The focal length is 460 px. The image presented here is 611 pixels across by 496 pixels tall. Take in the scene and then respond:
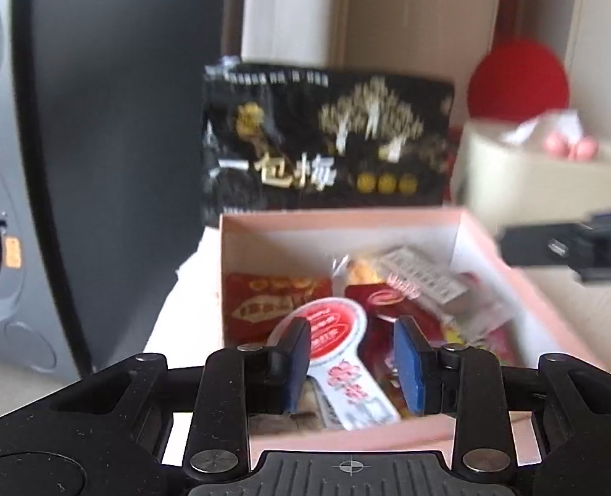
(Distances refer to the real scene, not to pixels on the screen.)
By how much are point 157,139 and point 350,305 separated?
41.3 cm

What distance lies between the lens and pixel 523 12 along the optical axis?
1.04m

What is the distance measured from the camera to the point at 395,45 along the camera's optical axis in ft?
2.52

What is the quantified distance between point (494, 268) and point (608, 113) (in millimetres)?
879

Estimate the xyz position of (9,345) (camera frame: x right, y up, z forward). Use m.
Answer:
(-0.657, -0.223, 0.857)

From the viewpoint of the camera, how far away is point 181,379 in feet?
0.31

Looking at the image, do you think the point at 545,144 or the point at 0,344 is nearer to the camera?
the point at 545,144

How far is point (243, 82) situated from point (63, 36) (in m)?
0.35

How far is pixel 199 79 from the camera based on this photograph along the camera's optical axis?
1.694 ft

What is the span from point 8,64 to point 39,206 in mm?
242

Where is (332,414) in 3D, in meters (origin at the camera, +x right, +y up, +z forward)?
(0.012, -0.085, 0.226)

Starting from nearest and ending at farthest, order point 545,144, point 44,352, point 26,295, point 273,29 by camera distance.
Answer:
1. point 545,144
2. point 273,29
3. point 26,295
4. point 44,352

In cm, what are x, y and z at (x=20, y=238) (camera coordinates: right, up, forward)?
(-50.3, 0.8, 70.5)

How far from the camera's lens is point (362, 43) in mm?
763

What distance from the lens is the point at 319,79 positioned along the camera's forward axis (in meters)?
0.40

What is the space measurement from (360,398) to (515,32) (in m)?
1.20

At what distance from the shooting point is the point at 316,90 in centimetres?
40.6

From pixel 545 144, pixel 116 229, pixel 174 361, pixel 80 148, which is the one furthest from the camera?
pixel 116 229

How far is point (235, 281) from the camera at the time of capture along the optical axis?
34.2 cm

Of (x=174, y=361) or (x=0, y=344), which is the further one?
(x=0, y=344)

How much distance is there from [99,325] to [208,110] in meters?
0.57

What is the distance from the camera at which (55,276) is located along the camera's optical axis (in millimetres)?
755

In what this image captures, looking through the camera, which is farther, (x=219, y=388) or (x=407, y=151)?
(x=407, y=151)
